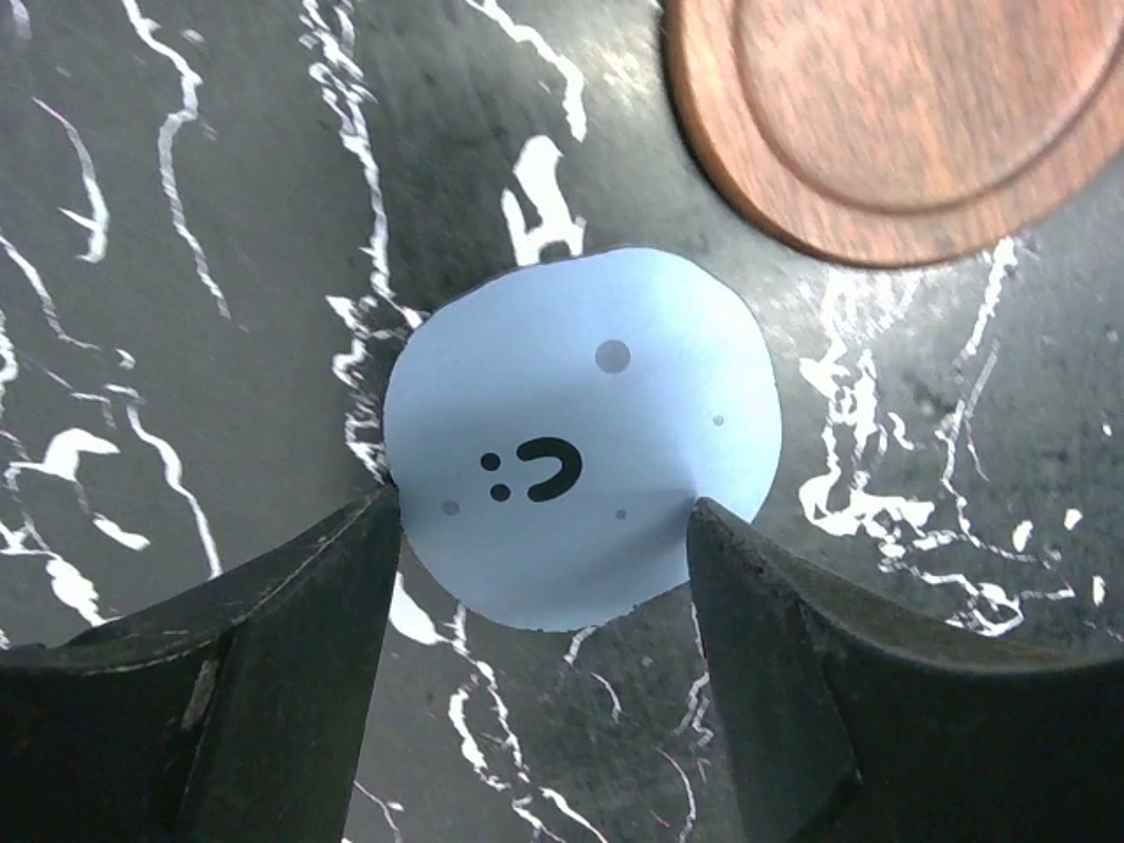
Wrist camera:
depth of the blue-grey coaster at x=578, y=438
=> 14.1 cm
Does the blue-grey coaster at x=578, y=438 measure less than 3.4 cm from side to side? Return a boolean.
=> false
